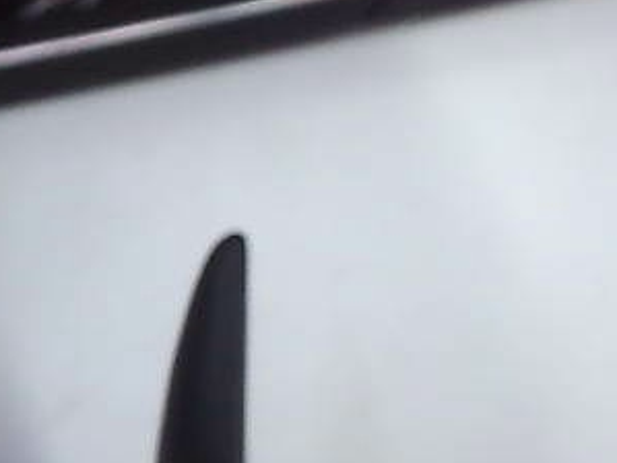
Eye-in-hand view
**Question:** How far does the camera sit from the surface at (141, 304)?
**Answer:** Approximately 15.7 cm

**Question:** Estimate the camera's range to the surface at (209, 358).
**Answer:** Approximately 8.4 cm

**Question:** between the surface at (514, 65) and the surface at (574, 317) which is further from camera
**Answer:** The surface at (514, 65)

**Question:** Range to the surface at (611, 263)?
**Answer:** Approximately 18.5 cm

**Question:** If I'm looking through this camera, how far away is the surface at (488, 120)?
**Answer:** Approximately 20.5 cm

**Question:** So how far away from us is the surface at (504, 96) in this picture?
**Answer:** Approximately 21.1 cm

